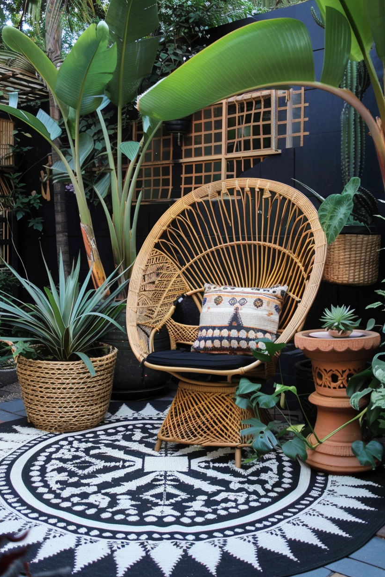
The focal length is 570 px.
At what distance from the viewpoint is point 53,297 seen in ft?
9.73

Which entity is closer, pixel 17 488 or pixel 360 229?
pixel 17 488

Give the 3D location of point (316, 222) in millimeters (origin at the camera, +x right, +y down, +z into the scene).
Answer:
(608, -325, 2788)

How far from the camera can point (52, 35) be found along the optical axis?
4112 mm

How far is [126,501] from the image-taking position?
2.13m

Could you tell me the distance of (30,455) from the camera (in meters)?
2.59

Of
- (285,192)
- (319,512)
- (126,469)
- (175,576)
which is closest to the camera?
(175,576)

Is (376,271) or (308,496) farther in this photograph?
(376,271)

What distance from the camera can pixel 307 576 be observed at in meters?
1.63

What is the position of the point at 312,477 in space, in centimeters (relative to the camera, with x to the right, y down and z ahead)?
(50, 78, 235)

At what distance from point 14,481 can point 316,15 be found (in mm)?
2769

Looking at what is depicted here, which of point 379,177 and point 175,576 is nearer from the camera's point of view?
point 175,576

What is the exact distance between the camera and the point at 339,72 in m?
2.38

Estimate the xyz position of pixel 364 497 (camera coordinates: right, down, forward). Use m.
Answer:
(0.65, 0.79, 2.14)

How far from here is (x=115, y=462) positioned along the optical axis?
2.50 metres

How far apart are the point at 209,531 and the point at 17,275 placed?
63.6 inches

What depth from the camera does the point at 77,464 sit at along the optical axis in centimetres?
249

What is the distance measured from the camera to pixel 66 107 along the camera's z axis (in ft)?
11.9

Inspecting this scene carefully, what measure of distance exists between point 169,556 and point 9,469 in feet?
3.27

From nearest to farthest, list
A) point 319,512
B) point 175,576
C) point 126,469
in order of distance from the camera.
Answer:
point 175,576
point 319,512
point 126,469

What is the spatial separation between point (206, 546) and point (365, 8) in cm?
201

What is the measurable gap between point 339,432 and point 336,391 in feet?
0.56

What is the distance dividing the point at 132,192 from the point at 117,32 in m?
0.97
